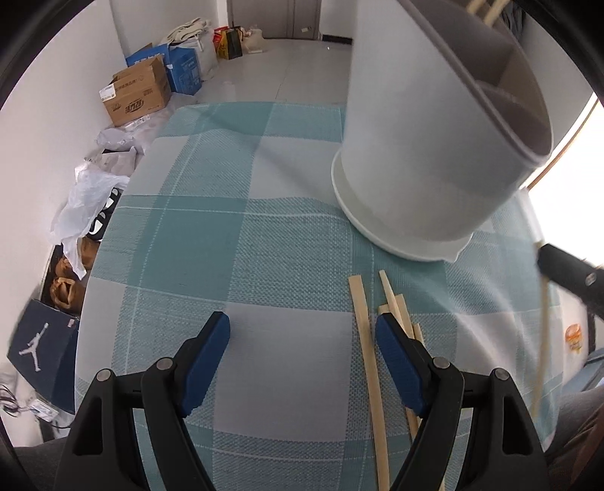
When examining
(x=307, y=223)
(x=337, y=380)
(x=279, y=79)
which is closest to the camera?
(x=337, y=380)

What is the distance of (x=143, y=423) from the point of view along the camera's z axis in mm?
85

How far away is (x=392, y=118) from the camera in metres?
0.070

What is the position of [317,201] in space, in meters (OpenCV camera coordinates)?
(0.011, -0.037, 0.152)

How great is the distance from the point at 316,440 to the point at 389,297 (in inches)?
3.51

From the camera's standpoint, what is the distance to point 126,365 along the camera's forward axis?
0.323ft

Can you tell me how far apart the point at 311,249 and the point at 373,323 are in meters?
0.057

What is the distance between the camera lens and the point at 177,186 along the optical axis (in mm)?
151

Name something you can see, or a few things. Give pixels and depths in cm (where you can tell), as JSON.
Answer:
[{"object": "checked tablecloth", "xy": [234, 233], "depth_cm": 13.9}, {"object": "white utensil holder", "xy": [427, 150], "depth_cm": 6.9}, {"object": "shoe box", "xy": [42, 351]}]

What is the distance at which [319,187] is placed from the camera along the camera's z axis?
15.8cm

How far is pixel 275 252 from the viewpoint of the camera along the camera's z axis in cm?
13.6

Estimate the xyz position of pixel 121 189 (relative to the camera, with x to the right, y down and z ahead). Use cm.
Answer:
(-57.8, -21.9, 55.7)

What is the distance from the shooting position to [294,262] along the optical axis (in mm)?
134

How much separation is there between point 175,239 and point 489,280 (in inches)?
9.05

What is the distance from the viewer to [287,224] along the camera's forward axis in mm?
144

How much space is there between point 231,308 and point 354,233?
0.283 feet

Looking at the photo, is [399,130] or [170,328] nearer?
[399,130]

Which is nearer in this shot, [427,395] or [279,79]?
[427,395]
